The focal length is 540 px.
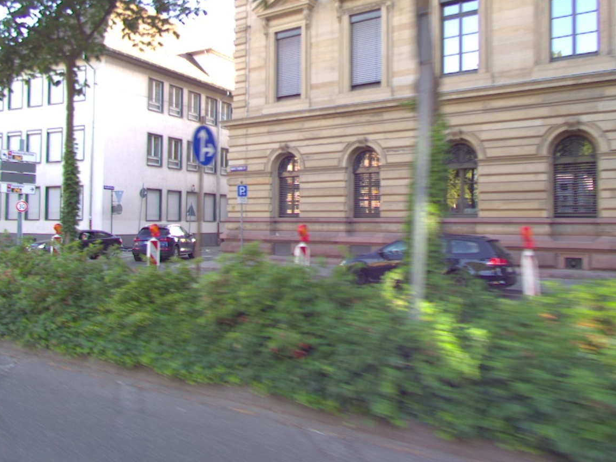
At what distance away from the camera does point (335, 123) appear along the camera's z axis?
772 inches

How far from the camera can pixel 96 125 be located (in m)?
31.0

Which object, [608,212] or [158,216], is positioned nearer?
[608,212]

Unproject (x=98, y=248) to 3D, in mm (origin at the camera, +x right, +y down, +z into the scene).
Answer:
(-3034, 238, 7811)

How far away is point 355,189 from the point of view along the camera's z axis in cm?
1983

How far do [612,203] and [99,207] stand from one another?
26039mm

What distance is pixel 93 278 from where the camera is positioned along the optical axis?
25.0 feet

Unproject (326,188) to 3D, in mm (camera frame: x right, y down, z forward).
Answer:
(690, -1549, 19911)

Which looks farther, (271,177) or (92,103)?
(92,103)

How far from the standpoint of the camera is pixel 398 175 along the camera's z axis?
18.2m

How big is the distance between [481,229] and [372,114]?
5.48m

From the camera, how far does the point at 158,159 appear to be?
34838 mm

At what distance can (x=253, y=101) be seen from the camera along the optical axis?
21986 millimetres

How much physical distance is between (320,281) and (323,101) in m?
7.00

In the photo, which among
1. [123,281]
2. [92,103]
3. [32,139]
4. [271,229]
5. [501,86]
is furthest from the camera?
[32,139]

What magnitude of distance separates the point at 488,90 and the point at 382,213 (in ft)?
17.1

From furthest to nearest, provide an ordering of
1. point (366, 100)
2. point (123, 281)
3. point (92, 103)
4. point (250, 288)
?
1. point (92, 103)
2. point (366, 100)
3. point (250, 288)
4. point (123, 281)

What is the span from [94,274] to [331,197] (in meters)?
12.8

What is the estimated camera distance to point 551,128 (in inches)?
616

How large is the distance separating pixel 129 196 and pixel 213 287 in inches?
793

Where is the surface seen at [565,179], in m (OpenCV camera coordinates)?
(7.73, -1.50, 15.95)

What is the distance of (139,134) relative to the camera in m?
33.2

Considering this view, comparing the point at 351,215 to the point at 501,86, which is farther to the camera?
the point at 351,215
